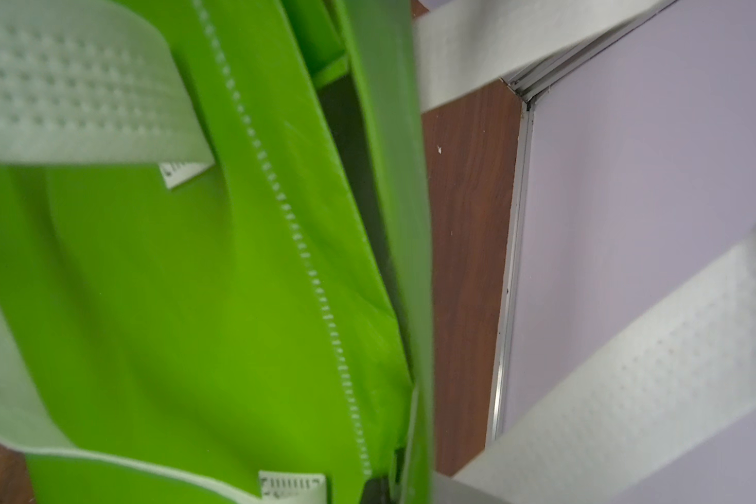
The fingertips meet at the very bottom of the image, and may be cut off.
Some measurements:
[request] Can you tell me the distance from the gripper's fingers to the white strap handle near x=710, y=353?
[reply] ~8.2 centimetres
